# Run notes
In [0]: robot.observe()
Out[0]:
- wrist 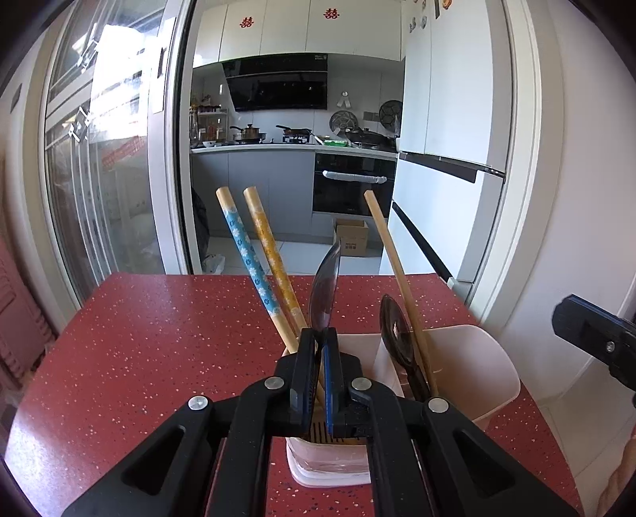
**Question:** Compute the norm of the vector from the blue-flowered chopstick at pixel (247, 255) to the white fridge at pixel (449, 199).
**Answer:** I get 627 millimeters.

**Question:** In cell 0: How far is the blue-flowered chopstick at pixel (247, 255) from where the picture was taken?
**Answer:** It's about 133 millimeters away.

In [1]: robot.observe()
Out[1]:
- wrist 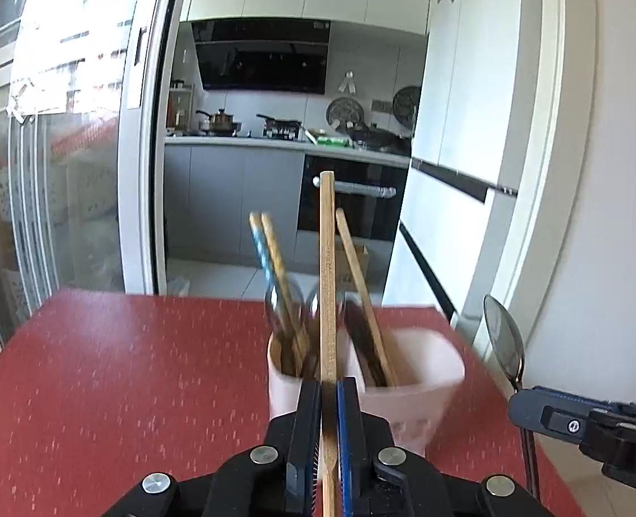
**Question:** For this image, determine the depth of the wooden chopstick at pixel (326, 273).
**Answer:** Around 135 millimeters.

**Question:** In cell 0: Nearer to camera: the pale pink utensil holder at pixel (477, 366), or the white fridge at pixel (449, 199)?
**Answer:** The nearer one is the pale pink utensil holder.

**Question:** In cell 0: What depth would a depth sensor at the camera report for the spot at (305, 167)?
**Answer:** About 1677 millimeters from the camera.

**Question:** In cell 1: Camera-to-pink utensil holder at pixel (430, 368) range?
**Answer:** 302 millimeters from the camera.

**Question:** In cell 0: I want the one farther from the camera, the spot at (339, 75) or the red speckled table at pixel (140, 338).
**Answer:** The spot at (339, 75) is more distant.

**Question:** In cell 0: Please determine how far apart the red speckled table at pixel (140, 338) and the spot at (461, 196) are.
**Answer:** Approximately 719 millimeters.

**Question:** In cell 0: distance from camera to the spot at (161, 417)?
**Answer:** Depth: 191 millimeters.

